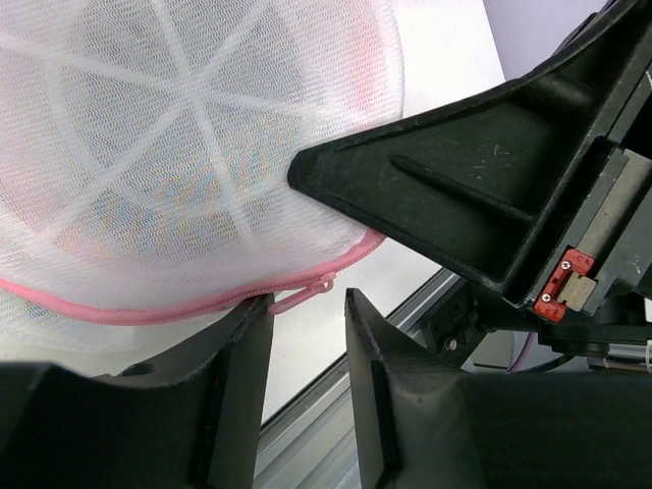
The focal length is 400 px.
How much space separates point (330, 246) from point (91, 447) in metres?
0.110

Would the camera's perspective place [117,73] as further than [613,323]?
No

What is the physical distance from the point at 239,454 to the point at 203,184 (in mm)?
82

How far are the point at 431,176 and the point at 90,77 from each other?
10.9cm

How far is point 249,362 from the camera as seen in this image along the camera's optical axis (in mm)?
98

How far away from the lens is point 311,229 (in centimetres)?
14.2

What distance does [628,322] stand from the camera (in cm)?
31.0

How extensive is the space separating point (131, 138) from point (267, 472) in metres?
0.234

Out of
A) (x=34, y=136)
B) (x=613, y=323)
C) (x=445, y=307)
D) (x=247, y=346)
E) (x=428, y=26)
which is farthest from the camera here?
(x=428, y=26)

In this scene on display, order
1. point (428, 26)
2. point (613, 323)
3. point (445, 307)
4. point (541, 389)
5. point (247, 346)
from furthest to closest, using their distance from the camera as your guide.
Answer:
point (428, 26) → point (445, 307) → point (613, 323) → point (247, 346) → point (541, 389)

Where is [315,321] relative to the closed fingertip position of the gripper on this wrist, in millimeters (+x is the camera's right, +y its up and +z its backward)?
(-1, -39, -154)

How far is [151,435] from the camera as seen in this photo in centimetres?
5.0

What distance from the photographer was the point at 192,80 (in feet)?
0.418

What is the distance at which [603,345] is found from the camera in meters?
0.320

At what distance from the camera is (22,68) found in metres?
0.115

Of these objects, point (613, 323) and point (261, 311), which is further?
point (613, 323)

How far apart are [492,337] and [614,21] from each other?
0.403 metres

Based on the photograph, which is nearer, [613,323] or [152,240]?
[152,240]

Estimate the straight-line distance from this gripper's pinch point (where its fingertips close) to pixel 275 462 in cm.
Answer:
17.9

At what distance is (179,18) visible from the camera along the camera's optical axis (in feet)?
0.409

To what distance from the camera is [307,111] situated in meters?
0.135

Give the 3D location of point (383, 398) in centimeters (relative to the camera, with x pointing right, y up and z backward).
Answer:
(0.6, -1.6, -4.2)

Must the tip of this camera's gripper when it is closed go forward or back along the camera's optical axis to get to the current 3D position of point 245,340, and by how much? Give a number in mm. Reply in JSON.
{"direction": "back", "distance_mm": 54}

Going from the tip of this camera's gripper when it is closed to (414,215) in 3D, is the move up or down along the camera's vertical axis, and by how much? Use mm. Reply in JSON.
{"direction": "up", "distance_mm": 28}

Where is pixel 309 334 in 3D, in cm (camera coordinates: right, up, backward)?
(-1.1, -6.5, -29.9)

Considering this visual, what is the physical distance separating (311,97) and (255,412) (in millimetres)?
100

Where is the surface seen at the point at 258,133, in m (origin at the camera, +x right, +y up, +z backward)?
(-0.022, 0.038, -0.134)
